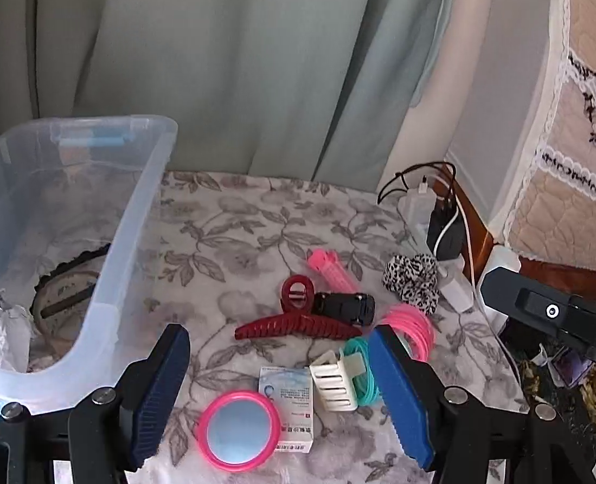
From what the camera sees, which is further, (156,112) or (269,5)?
(156,112)

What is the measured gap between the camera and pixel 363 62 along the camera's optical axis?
425mm

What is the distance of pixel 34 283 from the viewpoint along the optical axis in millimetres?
299

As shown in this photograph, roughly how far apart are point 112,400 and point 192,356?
0.242 meters

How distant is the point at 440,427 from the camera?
68mm

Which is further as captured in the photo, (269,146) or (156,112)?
(269,146)

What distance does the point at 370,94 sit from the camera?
454 mm

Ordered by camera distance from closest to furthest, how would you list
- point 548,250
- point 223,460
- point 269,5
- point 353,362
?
point 223,460 → point 353,362 → point 269,5 → point 548,250

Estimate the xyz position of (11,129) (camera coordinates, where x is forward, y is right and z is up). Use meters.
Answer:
(0.248, -0.313, 0.126)

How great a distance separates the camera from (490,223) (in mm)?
417

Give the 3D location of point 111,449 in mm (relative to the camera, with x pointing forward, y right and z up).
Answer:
(53, -40, -45)

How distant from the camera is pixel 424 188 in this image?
487mm

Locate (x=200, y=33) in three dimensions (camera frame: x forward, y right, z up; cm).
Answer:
(36.5, -12.5, 27.9)

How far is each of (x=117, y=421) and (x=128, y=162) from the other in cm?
32.9

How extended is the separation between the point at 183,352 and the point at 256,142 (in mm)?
447

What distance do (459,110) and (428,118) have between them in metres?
0.063

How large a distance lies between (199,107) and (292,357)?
1.209 feet

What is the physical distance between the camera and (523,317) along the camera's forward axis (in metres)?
0.116

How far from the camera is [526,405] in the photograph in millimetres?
303

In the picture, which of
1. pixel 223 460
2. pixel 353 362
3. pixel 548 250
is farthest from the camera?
pixel 548 250

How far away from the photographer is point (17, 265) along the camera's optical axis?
0.306m

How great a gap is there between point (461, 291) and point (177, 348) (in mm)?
392
